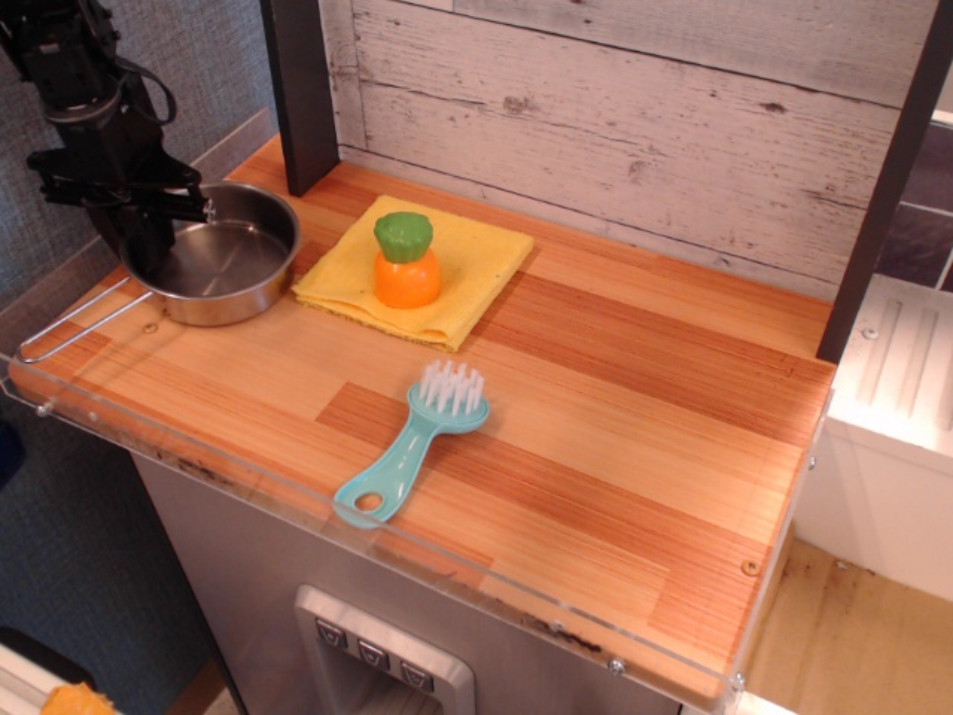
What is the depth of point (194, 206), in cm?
49.4
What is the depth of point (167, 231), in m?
0.535
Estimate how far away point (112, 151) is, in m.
0.467
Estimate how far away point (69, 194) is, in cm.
50.9
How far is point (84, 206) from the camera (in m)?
0.499
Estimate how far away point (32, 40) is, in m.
0.427
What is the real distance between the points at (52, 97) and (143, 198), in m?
0.070
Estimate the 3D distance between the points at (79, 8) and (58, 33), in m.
0.025
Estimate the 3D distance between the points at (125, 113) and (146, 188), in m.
0.041
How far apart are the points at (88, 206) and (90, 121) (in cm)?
6.5
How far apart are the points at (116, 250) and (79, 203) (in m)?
0.035
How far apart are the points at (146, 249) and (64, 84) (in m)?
0.106
